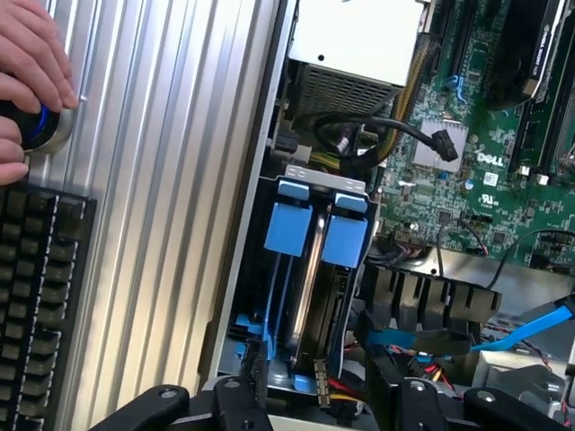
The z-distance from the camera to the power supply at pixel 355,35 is 178 millimeters.
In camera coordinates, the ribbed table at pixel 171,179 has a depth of 346 millimeters.
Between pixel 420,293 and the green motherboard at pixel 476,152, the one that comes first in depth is pixel 420,293.
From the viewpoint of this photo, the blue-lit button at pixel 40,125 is 309 millimeters away.
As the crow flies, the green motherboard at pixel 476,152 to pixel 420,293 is 161 millimeters.
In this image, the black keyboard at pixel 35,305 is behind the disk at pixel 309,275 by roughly 109 millimeters.
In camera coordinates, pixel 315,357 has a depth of 203 millimeters.
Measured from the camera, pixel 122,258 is 348 millimeters away.
